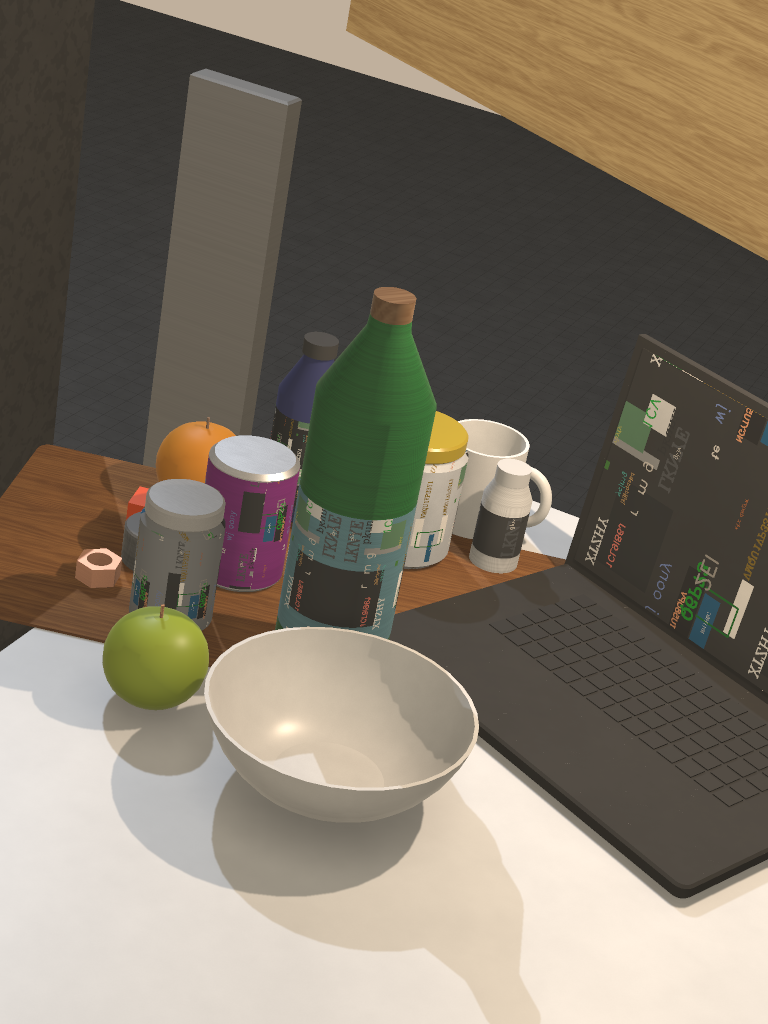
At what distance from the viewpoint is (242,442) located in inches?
58.22

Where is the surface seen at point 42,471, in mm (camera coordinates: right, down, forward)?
(-301, -36, 1607)

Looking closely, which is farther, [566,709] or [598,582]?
[598,582]

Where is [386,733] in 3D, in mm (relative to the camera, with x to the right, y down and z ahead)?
(2, 162, 1329)

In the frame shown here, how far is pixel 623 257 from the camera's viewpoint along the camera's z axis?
506.4cm

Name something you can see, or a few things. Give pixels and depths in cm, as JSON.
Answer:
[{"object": "nut", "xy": [98, 568], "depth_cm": 145.0}, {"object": "bottle", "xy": [360, 478], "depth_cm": 129.0}]

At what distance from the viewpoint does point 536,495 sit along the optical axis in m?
3.702

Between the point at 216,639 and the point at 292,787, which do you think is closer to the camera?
the point at 292,787

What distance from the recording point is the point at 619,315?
4668 millimetres

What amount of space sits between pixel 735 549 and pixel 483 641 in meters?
0.215

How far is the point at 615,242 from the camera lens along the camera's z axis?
16.942 ft

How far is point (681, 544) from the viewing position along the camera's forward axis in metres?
1.500

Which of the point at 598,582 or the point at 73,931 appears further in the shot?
the point at 598,582

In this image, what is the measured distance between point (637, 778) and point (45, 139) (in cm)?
85.9

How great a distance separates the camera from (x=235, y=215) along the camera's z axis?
2.961 meters

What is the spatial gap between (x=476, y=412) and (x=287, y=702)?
271.1 cm

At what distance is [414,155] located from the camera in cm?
555.5

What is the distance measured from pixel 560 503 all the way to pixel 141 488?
2216 mm
